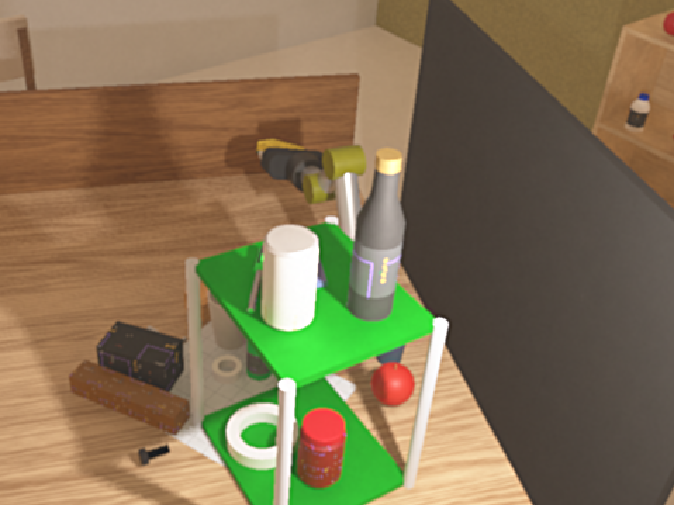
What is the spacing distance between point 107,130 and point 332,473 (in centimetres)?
96.5

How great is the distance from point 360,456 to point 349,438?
0.040 m

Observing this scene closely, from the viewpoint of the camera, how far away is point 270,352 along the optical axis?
0.989m

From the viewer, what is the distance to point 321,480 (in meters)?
1.201

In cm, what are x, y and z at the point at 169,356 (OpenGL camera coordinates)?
(-27.5, -17.1, -132.8)

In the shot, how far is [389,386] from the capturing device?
133.8 cm

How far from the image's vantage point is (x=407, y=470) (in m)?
1.223

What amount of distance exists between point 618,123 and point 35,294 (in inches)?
71.24

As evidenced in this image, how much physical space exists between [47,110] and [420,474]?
3.546 feet

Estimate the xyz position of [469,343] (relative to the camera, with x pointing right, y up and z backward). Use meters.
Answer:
(0.294, -0.204, -1.806)

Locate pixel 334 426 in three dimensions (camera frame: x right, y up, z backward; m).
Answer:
(-0.004, -0.253, -1.174)

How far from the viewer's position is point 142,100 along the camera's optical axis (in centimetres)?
175.5

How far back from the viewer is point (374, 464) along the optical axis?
1.261 m

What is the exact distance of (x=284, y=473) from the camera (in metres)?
1.031

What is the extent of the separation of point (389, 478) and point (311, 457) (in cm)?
14.2

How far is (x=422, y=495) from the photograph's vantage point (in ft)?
4.058

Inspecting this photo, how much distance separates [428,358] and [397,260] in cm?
16.0

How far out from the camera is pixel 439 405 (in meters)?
1.388
